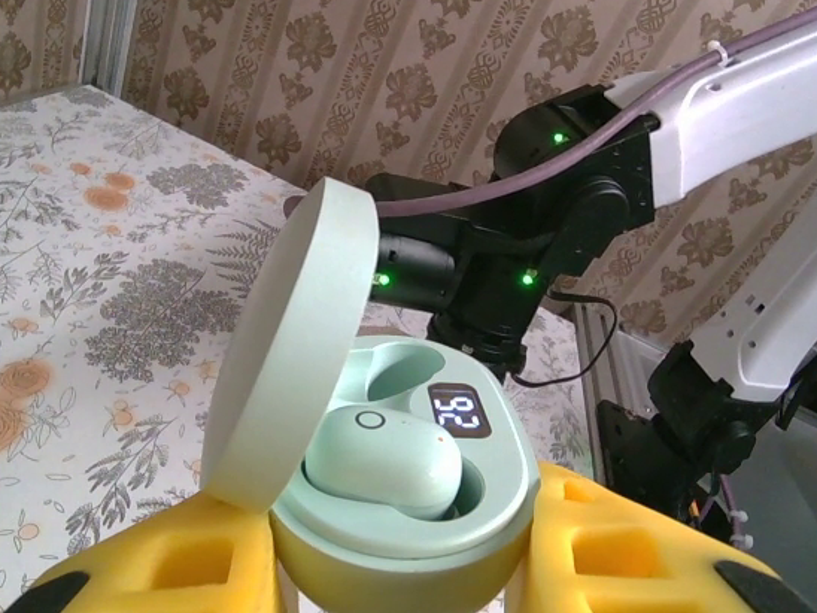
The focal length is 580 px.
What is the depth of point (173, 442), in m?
0.385
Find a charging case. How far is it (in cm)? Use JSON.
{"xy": [388, 570], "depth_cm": 7.0}
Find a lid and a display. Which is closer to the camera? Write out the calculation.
Lid: at (298, 324), depth ≈ 7.1 cm
Display: at (458, 407), depth ≈ 9.6 cm
Comparison: 7.1 < 9.6
Closer to the camera: lid
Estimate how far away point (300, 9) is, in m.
0.712
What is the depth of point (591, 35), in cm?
65.9
